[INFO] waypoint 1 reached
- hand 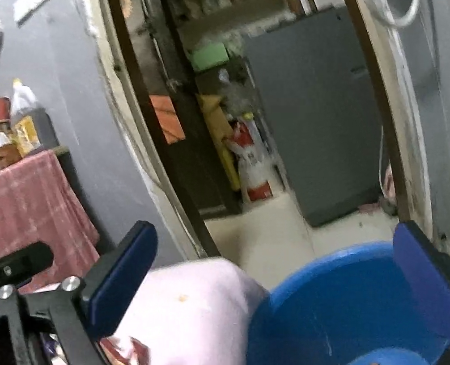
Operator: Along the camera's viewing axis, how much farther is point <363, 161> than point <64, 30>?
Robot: roughly 41.0 cm
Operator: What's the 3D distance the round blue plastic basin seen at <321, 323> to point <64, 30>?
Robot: roughly 94.7 cm
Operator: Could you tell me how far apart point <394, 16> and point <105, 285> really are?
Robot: roughly 75.7 cm
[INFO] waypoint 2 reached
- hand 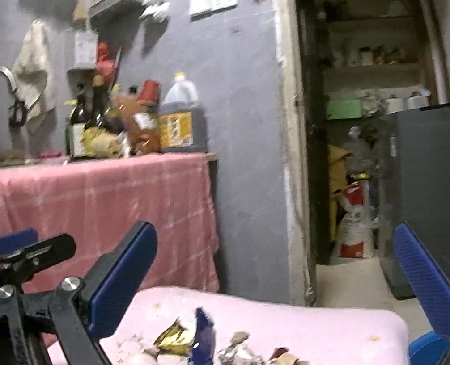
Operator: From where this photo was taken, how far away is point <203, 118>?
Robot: roughly 81.1 cm
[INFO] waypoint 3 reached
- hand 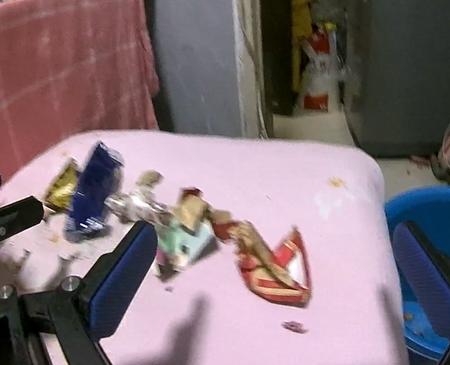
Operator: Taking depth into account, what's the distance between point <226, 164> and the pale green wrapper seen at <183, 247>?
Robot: roughly 11.6 cm
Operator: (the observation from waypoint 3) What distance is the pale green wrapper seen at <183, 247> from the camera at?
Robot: roughly 19.6 cm
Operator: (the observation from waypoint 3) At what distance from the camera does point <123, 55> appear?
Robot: roughly 51.7 cm
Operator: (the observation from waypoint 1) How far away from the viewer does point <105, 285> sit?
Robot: roughly 7.7 cm
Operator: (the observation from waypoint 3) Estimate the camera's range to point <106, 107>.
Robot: roughly 51.1 cm
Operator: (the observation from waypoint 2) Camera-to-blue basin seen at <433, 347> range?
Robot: roughly 32.2 cm
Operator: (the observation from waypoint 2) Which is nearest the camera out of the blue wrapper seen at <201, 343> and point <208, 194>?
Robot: the blue wrapper seen at <201, 343>
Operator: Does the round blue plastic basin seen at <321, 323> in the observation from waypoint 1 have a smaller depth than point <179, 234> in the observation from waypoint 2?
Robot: yes
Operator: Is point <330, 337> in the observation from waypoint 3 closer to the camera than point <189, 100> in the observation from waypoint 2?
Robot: yes
